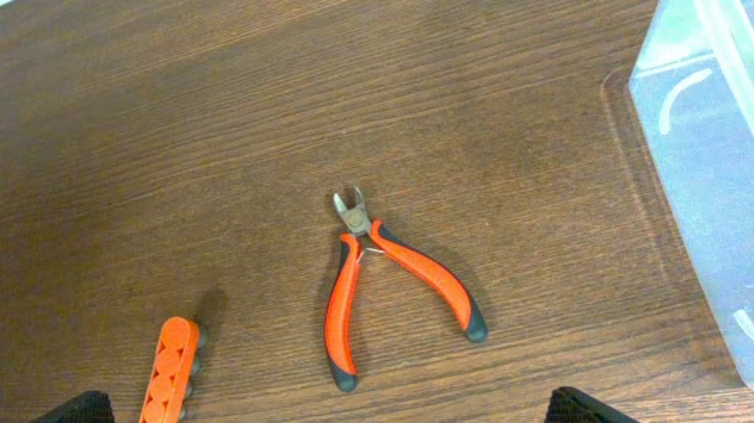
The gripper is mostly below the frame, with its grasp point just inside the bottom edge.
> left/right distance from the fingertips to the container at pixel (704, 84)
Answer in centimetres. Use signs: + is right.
13.1
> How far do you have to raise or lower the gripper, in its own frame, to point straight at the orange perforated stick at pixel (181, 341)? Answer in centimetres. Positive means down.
8.2
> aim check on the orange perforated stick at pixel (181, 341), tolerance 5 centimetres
No
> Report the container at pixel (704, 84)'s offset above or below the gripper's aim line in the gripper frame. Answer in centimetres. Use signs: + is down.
-5.6
